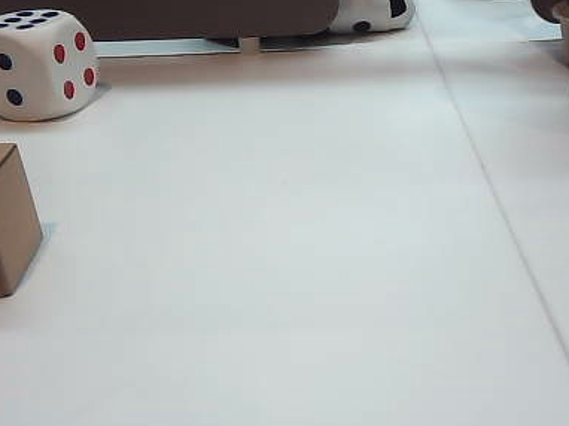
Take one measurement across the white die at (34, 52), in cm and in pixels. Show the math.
True size ≈ 10.1 cm
Opposite edges: (34, 9), (34, 119)
Apparent size = 119 - 9 = 110 px
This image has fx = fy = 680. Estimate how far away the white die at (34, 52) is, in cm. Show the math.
Distance from the camera = focal length * true size / apparent size = 680 * 10.1 / 110 = 62.4 cm
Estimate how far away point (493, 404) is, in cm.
29.4
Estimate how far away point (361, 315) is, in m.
0.352
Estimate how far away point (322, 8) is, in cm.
71.5
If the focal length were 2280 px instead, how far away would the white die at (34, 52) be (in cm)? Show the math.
Distance from the camera = focal length * true size / apparent size = 2280 * 10.1 / 110 = 209.3 cm
